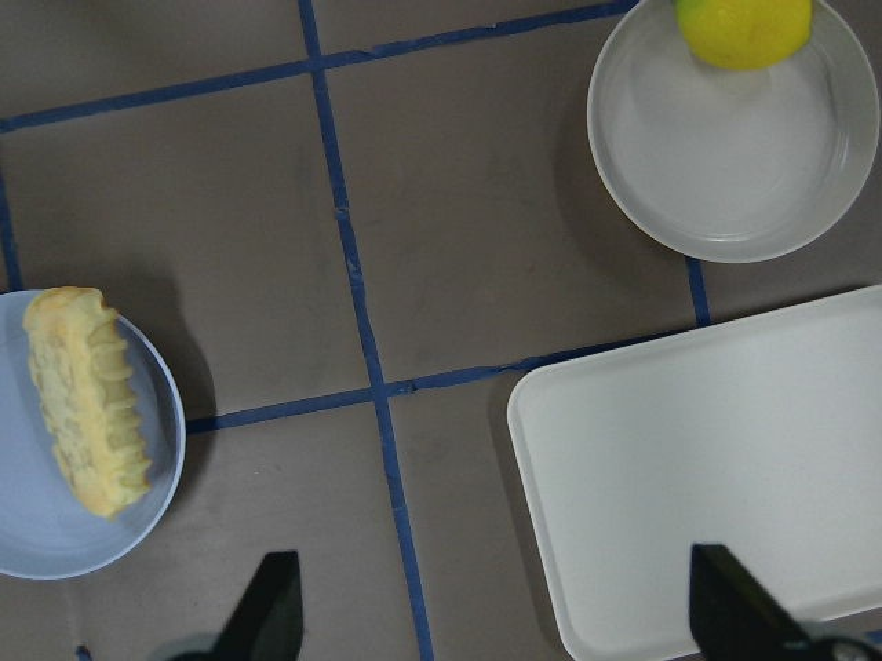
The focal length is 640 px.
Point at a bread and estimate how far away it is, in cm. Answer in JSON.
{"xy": [80, 372], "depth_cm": 39.8}
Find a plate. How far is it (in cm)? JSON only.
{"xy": [50, 537], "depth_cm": 46.0}
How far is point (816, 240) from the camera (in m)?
0.456
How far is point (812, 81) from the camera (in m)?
0.448
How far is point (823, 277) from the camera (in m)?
0.456
